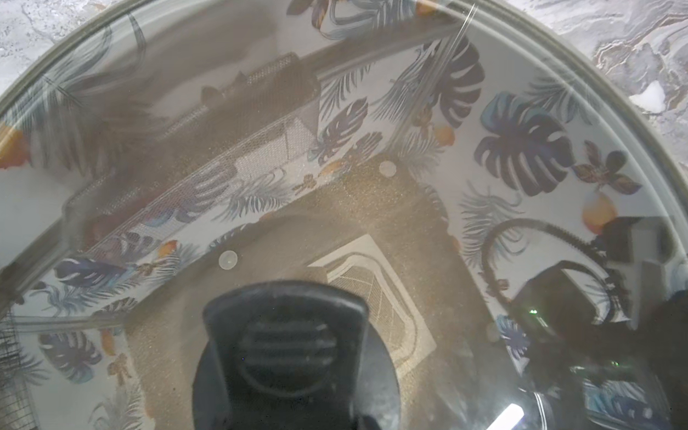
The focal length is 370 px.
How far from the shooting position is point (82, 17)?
0.779ft

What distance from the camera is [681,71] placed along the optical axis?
26.4cm

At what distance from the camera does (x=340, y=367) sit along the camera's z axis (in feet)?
0.273

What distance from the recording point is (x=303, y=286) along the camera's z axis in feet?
0.282

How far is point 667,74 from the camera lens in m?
0.263

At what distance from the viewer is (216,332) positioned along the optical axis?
0.266 feet

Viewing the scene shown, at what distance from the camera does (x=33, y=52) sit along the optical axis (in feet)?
0.758
